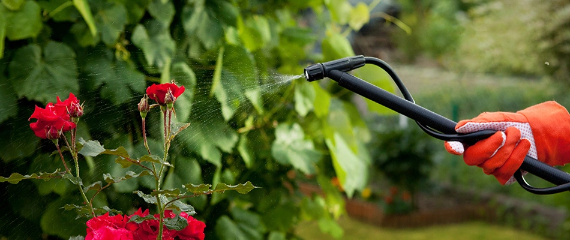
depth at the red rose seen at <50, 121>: 0.99 m
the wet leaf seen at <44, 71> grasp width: 0.12 m
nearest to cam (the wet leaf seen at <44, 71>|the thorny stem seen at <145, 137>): the thorny stem
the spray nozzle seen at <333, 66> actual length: 0.09 m
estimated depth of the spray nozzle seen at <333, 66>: 1.14 m
